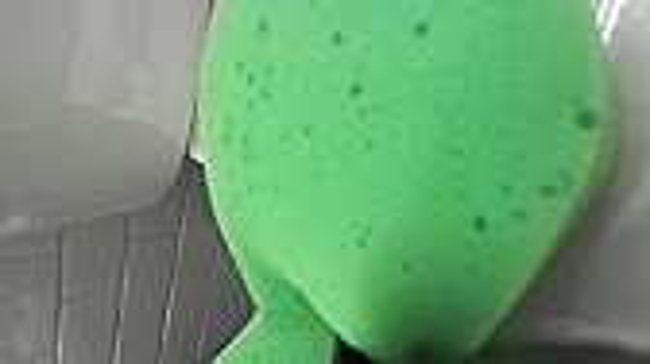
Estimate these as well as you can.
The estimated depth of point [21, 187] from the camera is 25.0 cm.
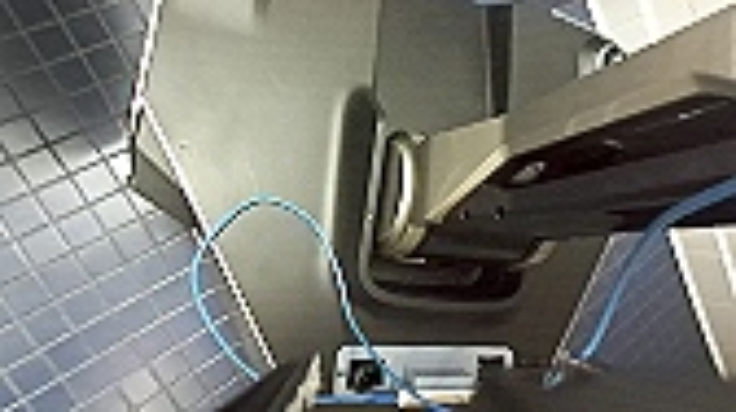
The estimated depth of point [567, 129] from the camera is 22.4 cm.
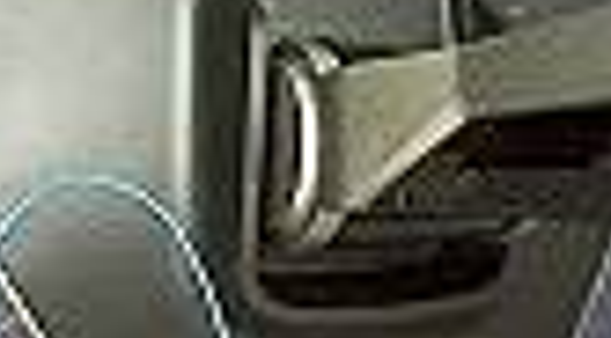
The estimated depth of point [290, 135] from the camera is 36.2 cm.
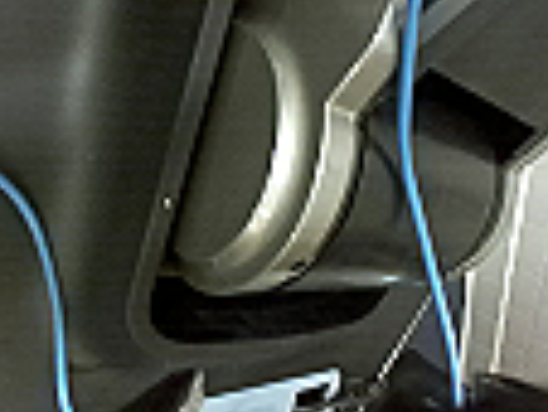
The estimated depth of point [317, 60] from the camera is 14.9 cm.
